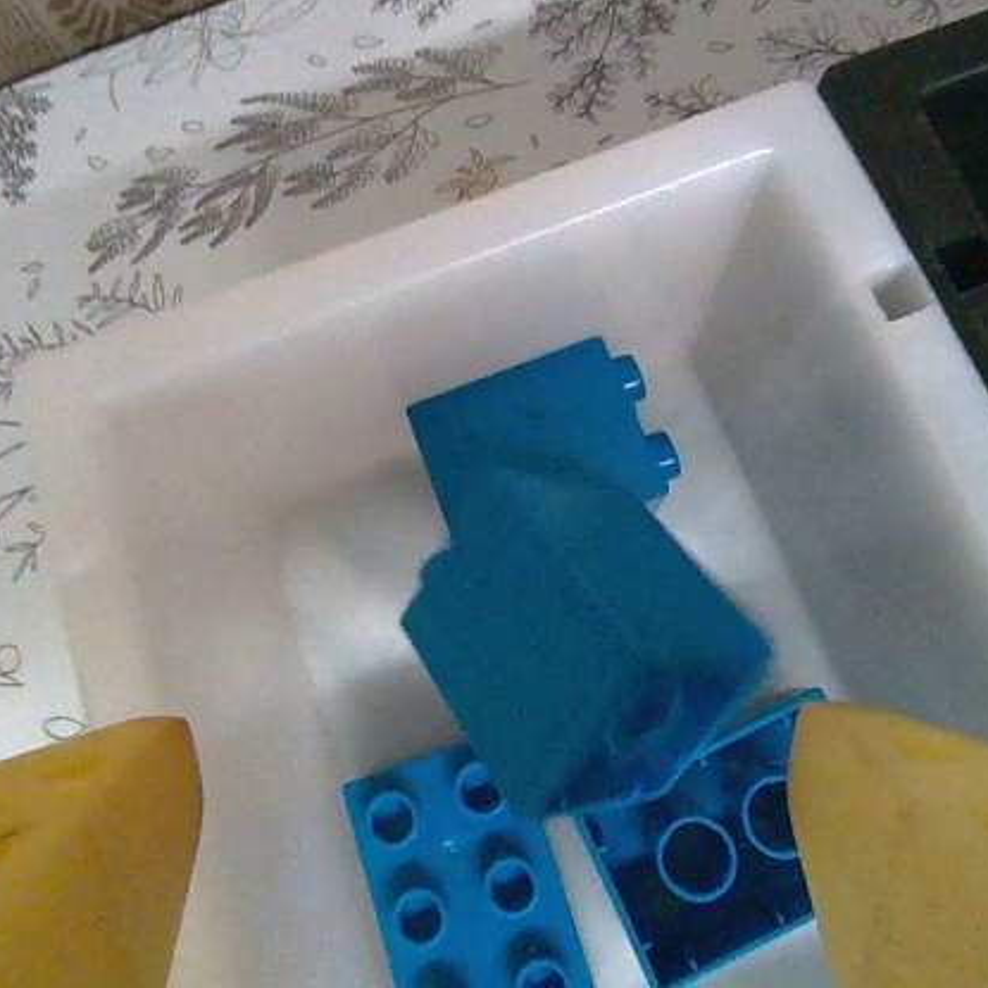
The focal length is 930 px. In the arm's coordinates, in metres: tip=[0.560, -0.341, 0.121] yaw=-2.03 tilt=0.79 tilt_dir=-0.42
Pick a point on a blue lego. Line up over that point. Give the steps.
Blue lego: pixel (472, 905)
Going straight down, the gripper lands at: (515, 748)
Gap right in the image ≈ -0.007 m
Gap up in the image ≈ -0.025 m
Image right, in the arm's axes = (cos(yaw), sin(yaw)) = (cos(-2.03), sin(-2.03)) = (-0.443, -0.896)
Image up, in the arm's axes = (-sin(yaw), cos(yaw)) = (0.896, -0.443)
Move = gap right * image right + gap up * image up = -0.007 * (-0.443, -0.896) + (-0.025) * (0.896, -0.443) = (-0.019, 0.017) m
Target = tip + move = (0.560, -0.341) + (-0.019, 0.017) = (0.541, -0.324) m
Length of the move = sqrt((-0.019)^2 + 0.017^2) = 0.025 m
Lined up before the move (within 0.02 m)? 0.025 >= 0.02, so no
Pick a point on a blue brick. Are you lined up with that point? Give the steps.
Blue brick: pixel (567, 405)
Going straight down, the gripper lands at: (515, 748)
Gap right in the image ≈ 0.011 m
Gap up in the image ≈ 0.058 m
Image right, in the arm's axes = (cos(yaw), sin(yaw)) = (cos(-2.03), sin(-2.03)) = (-0.443, -0.896)
Image up, in the arm's axes = (-sin(yaw), cos(yaw)) = (0.896, -0.443)
Move = gap right * image right + gap up * image up = 0.011 * (-0.443, -0.896) + 0.058 * (0.896, -0.443) = (0.047, -0.036) m
Target = tip + move = (0.560, -0.341) + (0.047, -0.036) = (0.607, -0.377) m
Length of the move = sqrt(0.047^2 + (-0.036)^2) = 0.059 m
Lined up (within 0.02 m)? 0.059 >= 0.02, so no
